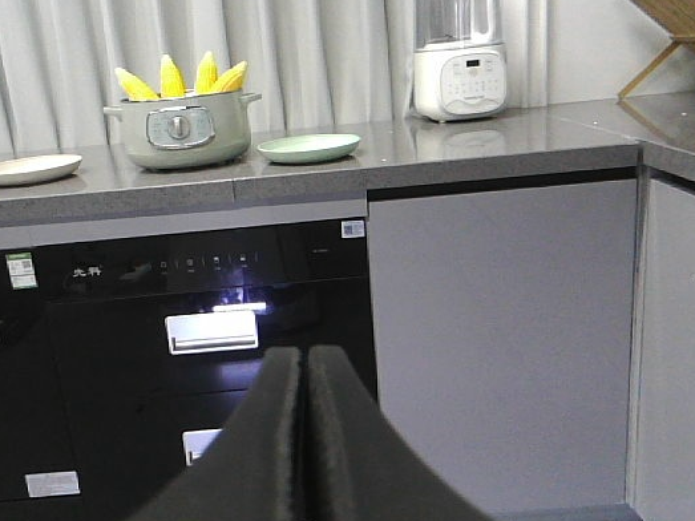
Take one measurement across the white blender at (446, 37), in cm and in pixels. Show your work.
Actual size ≈ 21.3 cm
Edge pixels: (416, 37), (501, 37)
Size in the image = 501 - 416 = 85 px
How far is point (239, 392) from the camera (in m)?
1.244
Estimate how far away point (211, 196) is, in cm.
112.1
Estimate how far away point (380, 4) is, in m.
1.648
